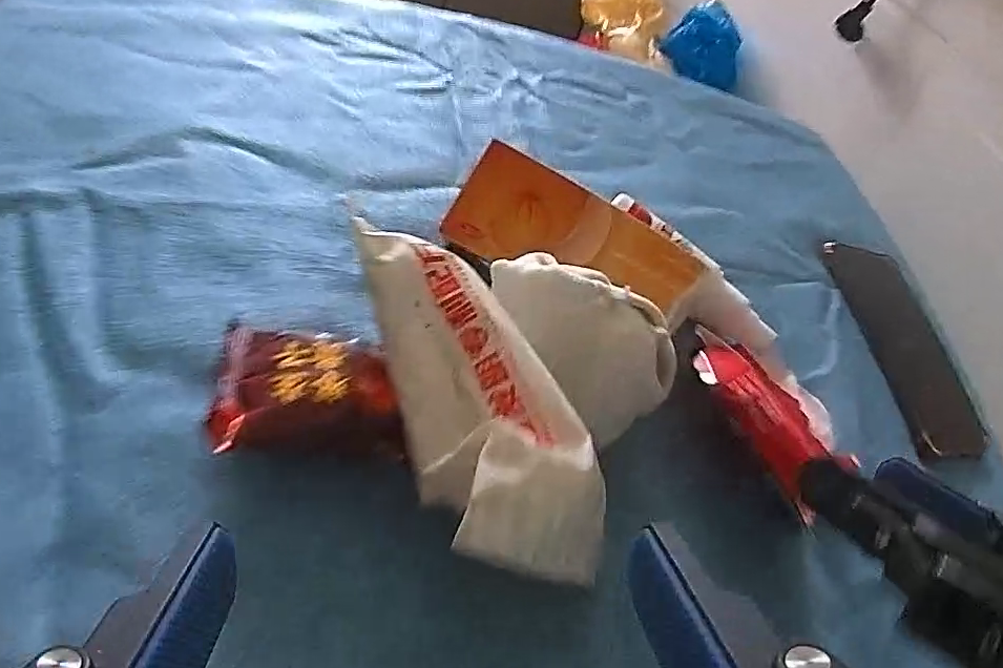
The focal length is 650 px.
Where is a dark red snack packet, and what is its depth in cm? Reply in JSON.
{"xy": [304, 396], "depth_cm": 17.4}
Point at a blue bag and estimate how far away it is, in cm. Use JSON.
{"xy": [702, 46], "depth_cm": 74.6}
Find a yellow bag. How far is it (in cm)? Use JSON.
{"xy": [621, 8], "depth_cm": 76.5}
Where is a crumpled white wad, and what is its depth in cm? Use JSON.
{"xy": [593, 335], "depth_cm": 19.4}
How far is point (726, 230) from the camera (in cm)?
33.4
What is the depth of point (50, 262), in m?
0.215
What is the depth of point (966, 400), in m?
0.298
